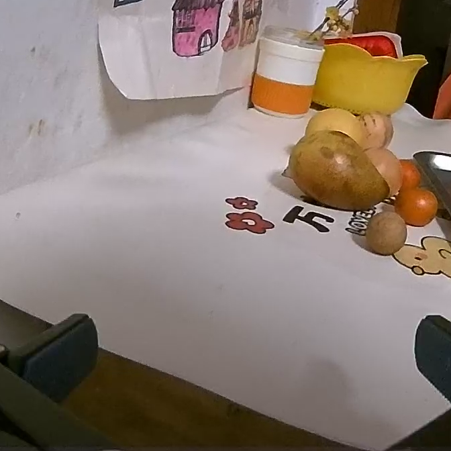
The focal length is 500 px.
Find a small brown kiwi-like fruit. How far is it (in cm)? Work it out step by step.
Pixel: (387, 231)
Endpoints: (386, 211), (386, 254)
Span in the image = 254 − 211 = 43 px
Actual span ≈ 2.7 cm
Distance = focal length × actual span ÷ span in the image = 500 × 2.7 ÷ 43 = 31.4 cm
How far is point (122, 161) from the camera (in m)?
0.376
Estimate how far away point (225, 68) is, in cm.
52.3
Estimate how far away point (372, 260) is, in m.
0.295
